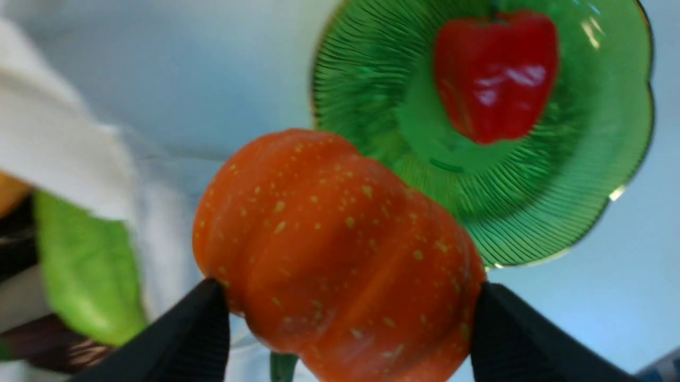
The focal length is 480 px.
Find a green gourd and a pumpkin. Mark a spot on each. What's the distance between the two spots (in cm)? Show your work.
Green gourd: at (88, 263), depth: about 23.0 cm
Pumpkin: at (343, 260), depth: about 9.9 cm
Offset in the image plane: about 12.2 cm
Depth offset = 23.0 - 9.9 = 13.1 cm
Distance = sqrt(offset in the image plane^2 + depth offset^2) = sqrt(12.2^2 + 13.1^2) = 17.9 cm
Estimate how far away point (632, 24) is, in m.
0.340
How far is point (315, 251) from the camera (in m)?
0.098
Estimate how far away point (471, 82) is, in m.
0.303
